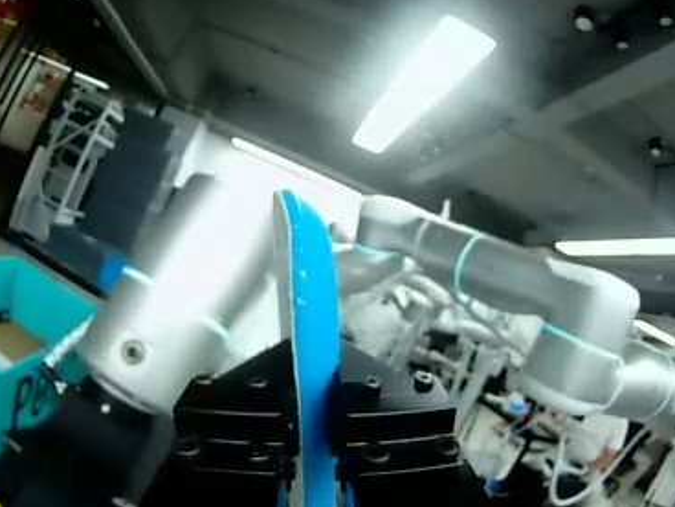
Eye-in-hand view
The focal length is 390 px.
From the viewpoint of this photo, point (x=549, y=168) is 3.33 metres away.
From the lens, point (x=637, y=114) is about 2.10 metres away.
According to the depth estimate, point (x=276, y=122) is 4.68 metres from the camera.
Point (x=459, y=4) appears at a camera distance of 2.03 metres.
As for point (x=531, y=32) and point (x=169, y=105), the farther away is point (x=169, y=105).
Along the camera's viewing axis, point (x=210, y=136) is 4.77 metres out.
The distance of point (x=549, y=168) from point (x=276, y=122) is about 3.28 metres.
